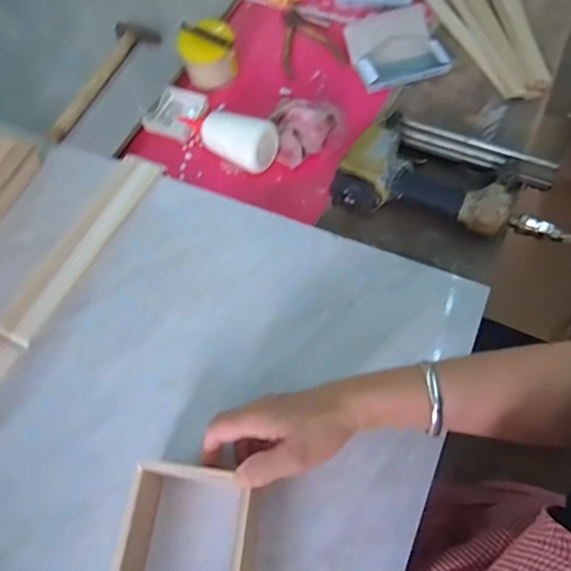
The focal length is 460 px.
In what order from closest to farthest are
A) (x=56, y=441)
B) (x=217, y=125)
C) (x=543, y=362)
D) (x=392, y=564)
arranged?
1. (x=543, y=362)
2. (x=392, y=564)
3. (x=56, y=441)
4. (x=217, y=125)

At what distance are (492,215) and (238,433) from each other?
1.147 feet

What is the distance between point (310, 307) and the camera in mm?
513

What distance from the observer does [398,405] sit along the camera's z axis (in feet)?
1.201

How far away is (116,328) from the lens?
0.498 m

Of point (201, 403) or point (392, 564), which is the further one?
point (201, 403)

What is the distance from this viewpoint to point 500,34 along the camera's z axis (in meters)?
0.682

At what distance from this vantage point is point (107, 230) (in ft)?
1.829

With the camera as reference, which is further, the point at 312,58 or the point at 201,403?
the point at 312,58

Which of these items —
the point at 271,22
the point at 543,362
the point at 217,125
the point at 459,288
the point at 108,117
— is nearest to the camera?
the point at 543,362

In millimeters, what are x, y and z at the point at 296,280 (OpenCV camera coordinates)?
(12, -6, 525)

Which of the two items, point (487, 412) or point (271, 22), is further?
point (271, 22)

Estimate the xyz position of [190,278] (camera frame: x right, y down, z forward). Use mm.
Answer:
(-109, -9, 525)

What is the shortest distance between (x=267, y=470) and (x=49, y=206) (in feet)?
1.456

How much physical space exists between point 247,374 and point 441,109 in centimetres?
45.8

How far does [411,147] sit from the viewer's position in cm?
58.3

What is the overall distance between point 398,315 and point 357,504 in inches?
7.63

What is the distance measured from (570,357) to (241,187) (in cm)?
42.4

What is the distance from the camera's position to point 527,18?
0.687 m

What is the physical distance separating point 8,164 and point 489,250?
630 millimetres

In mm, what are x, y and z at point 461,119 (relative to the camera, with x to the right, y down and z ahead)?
(241, -227, 629)

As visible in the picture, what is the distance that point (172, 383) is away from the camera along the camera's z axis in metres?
0.486

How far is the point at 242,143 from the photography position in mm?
586
